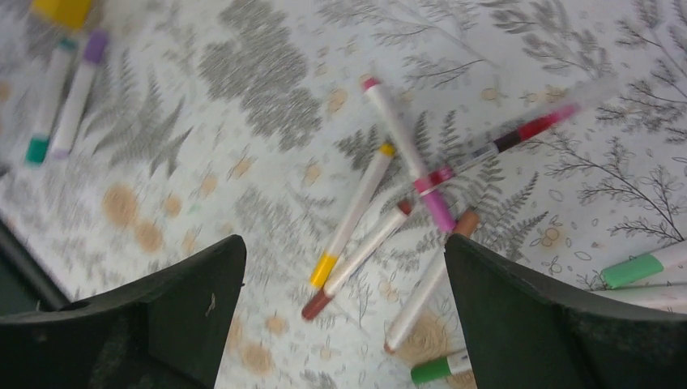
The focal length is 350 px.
Is the gripper to the left or right of the teal marker near [650, 263] in the image?
left
is the purple marker near [67, 129] to the right of the robot's gripper? Return a boolean.
False
In image coordinates, must the purple marker near [67, 129] move up or down to reach the teal marker near [650, 263]?
down
Does a forward move of 80 millimetres leave the gripper's fingertips short of the purple marker near [67, 129]? Return a boolean.
True
